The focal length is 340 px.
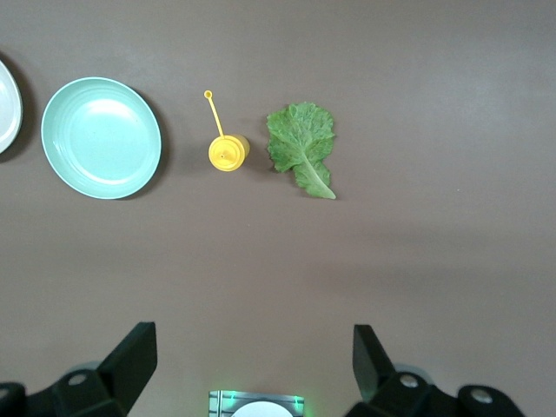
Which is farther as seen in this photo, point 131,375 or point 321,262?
point 321,262

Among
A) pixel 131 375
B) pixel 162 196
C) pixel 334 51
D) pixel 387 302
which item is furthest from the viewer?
pixel 387 302

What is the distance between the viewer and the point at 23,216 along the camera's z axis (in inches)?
24.03

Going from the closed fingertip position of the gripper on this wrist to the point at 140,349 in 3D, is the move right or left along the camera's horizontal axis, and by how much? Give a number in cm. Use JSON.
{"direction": "left", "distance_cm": 4.5}

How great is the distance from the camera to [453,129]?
1.874 ft

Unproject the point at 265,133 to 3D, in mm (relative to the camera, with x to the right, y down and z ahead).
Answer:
(-25, -131, 576)

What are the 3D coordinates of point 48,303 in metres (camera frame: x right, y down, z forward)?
(-0.451, 0.182, 0.647)

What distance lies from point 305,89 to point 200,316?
46.2 centimetres

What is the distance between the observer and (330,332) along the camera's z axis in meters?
0.658

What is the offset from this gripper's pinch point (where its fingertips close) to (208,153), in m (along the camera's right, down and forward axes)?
(-0.114, -0.158, 0.420)

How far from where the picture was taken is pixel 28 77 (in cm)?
55.7

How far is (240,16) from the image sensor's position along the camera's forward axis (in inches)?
21.08

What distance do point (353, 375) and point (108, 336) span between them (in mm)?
498

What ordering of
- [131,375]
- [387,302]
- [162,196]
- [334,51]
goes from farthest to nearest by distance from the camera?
1. [387,302]
2. [162,196]
3. [334,51]
4. [131,375]

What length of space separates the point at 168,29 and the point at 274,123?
22.7 centimetres

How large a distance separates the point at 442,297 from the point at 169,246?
1.723 ft

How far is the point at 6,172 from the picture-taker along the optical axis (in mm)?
593

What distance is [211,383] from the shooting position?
0.686 m

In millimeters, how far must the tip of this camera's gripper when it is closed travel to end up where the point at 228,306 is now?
507

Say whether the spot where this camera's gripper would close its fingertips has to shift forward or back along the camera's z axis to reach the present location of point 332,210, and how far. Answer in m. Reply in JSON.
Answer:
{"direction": "forward", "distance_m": 0.441}

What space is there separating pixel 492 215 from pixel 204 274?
539mm

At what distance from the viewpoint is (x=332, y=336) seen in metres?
0.660

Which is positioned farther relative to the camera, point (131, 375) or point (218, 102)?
point (218, 102)

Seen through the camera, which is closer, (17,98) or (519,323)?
(17,98)

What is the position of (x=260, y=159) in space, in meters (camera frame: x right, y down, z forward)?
(-0.035, -0.088, 0.586)

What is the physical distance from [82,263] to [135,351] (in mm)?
595

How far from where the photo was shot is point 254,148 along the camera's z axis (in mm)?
582
